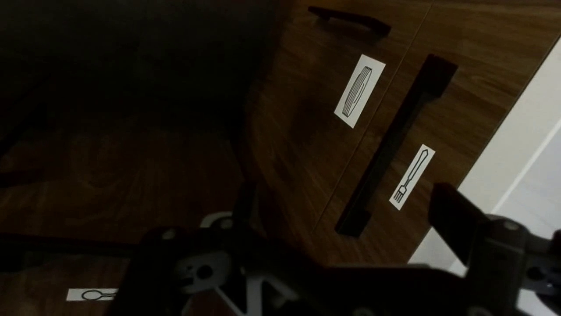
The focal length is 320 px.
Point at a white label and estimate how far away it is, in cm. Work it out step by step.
Pixel: (425, 152)
Opposite edges: (394, 205), (429, 148)
Span in the image = sqrt((429 - 394)^2 + (205 - 148)^2) = 67 px
True span ≈ 7.2 cm
Depth = focal length * true span / span in the image = 320 * 7.2 / 67 = 34.4 cm
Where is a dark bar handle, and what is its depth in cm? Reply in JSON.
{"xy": [433, 78], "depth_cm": 32.2}
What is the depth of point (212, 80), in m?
0.954
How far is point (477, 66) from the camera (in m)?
0.301
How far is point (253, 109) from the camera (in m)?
0.857
